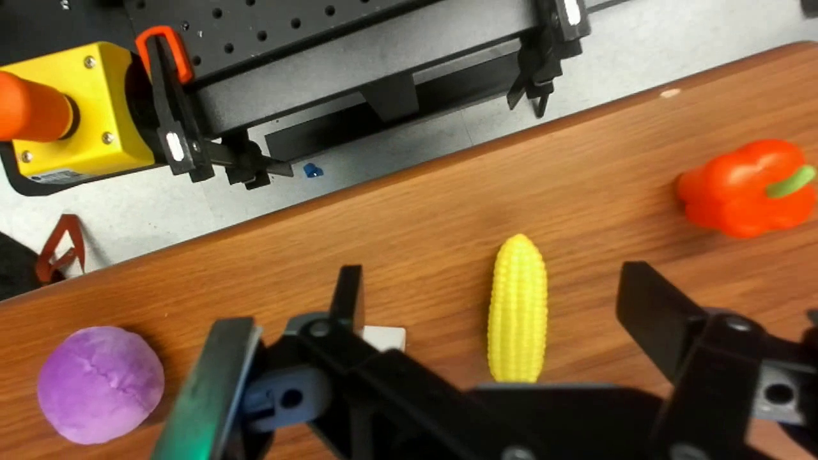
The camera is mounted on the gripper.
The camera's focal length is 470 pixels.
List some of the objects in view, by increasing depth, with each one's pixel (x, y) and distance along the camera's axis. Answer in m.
- red bell pepper: [760, 187]; 0.218 m
- purple ball: [100, 384]; 0.262 m
- yellow corn cob: [517, 321]; 0.263 m
- black clamp: [564, 22]; 0.274 m
- black clamp: [185, 148]; 0.304 m

